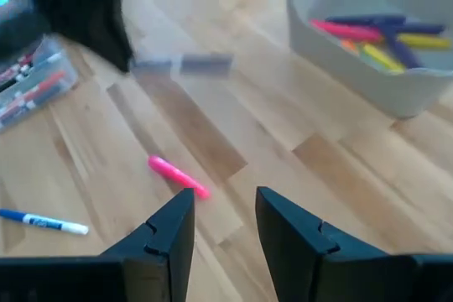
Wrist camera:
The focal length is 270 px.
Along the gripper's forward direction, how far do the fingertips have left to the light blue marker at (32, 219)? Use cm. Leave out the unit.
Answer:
19
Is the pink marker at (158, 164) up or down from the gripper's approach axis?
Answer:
down
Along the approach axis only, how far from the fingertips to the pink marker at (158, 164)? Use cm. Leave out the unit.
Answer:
20
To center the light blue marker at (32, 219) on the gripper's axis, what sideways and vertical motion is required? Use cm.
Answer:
22 to the left; 14 down
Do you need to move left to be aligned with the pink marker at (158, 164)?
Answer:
Yes.
